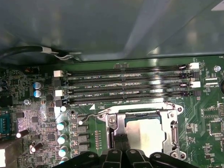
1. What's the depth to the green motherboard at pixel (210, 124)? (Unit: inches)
6.8 in
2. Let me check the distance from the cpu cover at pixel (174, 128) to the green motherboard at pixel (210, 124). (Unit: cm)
4.9 cm
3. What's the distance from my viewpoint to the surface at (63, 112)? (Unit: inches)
6.4 in
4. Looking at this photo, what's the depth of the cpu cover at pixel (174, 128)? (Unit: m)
0.162 m
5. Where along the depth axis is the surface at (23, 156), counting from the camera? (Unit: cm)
15.8 cm
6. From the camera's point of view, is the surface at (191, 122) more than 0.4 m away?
no
